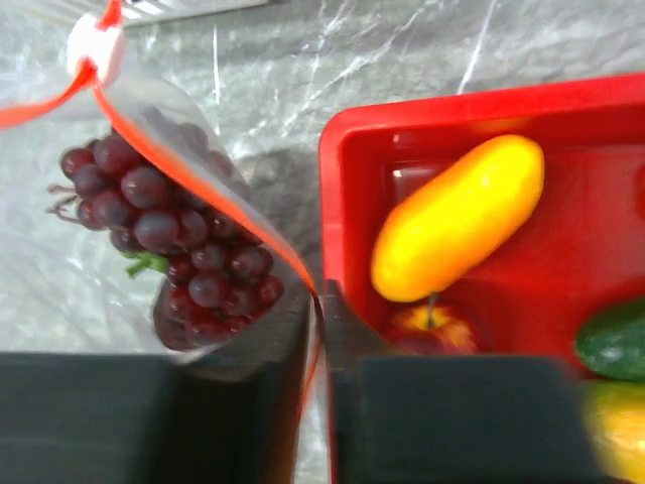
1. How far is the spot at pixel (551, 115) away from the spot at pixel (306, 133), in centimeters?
Straight line: 16.7 centimeters.
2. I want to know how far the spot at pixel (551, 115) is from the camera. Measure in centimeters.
Depth: 18.1 centimeters.
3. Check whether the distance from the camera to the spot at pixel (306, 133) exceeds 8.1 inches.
yes
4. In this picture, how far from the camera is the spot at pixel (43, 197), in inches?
Estimated at 15.5 inches.
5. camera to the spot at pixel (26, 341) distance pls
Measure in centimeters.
Its depth is about 41.7 centimeters.
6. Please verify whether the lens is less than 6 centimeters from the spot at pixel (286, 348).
no
